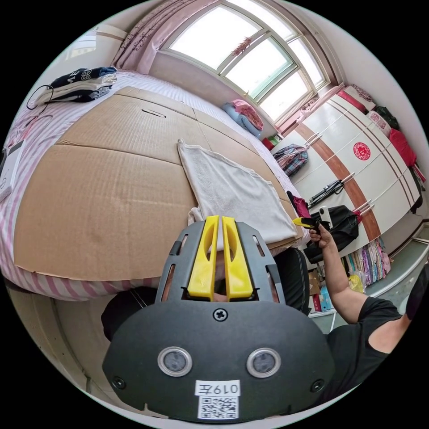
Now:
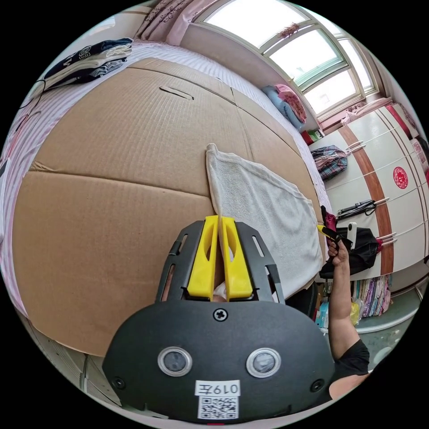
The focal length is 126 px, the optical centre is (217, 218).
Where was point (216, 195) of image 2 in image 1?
[186, 162]
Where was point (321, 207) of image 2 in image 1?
[287, 192]
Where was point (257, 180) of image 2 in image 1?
[215, 160]
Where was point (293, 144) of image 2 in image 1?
[251, 146]
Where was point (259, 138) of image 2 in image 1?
[217, 140]
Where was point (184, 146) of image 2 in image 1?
[163, 141]
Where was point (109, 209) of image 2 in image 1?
[121, 163]
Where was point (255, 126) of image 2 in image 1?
[213, 133]
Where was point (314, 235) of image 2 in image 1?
[279, 205]
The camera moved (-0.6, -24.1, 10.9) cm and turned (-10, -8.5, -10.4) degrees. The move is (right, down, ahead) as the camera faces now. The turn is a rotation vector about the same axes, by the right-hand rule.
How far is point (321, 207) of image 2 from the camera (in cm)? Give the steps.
Match in image 1: (287, 192)
Lens distortion: too large to triangulate
Depth ≈ 106.2 cm
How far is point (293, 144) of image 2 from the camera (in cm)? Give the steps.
Match in image 1: (251, 146)
Lens distortion: too large to triangulate
Depth ≈ 104.2 cm
